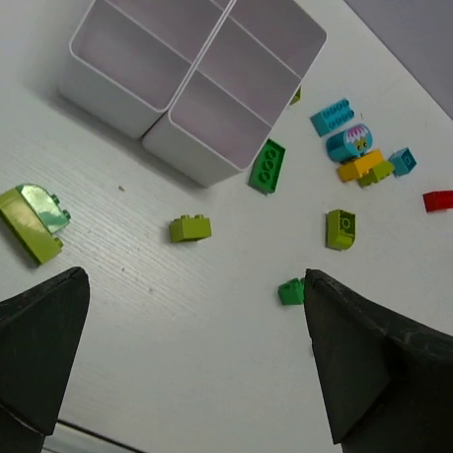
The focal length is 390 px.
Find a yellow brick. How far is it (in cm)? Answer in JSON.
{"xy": [357, 168], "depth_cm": 52.3}
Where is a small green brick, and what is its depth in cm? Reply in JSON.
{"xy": [265, 173], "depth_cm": 47.2}
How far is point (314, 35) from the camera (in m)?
0.375
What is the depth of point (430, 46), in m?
0.636
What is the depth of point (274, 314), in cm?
45.3
